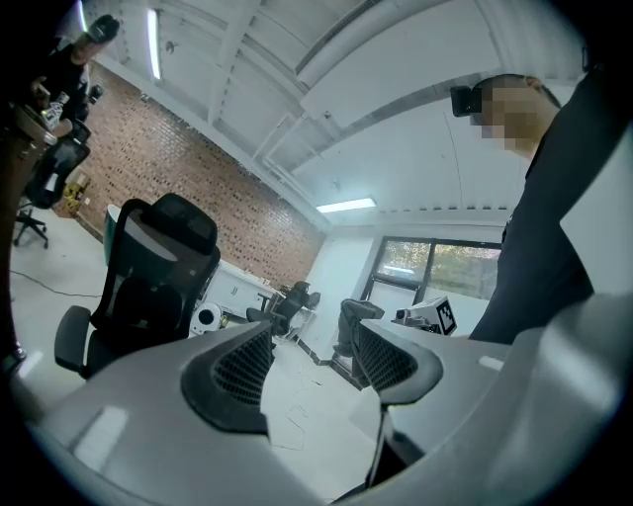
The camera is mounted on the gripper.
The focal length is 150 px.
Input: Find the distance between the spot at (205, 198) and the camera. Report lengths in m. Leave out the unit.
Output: 2.165
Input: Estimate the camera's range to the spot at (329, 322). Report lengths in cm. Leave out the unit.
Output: 255.1
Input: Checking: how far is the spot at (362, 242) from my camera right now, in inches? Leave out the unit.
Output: 121.7
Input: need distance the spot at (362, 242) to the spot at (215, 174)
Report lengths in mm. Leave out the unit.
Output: 3174
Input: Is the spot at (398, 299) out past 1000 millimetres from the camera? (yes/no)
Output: yes
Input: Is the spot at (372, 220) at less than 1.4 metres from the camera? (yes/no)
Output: no
